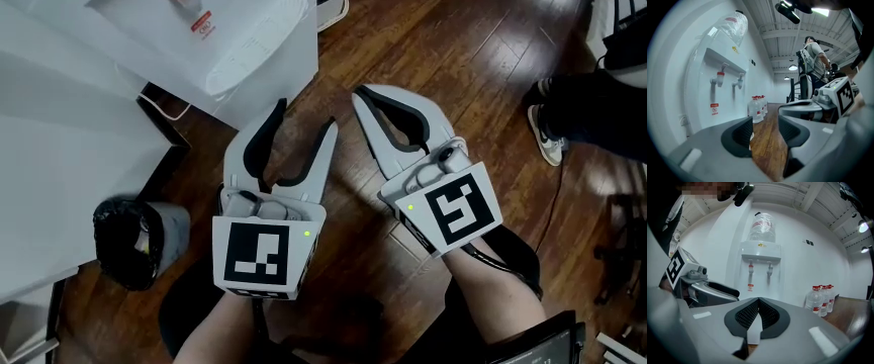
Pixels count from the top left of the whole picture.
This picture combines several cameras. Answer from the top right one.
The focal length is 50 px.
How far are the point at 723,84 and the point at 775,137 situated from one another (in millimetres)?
826

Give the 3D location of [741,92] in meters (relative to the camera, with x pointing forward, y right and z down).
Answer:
(0.295, -0.122, 0.016)

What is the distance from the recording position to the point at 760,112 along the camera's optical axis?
101.8 cm

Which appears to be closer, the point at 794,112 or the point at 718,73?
the point at 794,112

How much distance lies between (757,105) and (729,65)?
0.871 metres

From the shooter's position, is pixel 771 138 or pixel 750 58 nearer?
pixel 771 138

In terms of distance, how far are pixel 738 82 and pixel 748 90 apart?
89.7 centimetres

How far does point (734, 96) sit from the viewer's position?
0.837 feet

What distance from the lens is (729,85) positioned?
225 millimetres

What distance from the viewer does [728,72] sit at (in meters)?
0.210

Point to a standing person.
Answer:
[813,60]

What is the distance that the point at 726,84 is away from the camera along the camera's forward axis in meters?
0.206

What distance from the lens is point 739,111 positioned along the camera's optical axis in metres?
0.281

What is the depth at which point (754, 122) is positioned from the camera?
36.28 inches

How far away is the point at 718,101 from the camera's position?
168 mm

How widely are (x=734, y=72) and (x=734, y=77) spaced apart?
2.3 centimetres

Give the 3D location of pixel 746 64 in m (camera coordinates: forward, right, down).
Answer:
(0.301, -0.097, -0.155)

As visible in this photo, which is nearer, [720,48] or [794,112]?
[794,112]
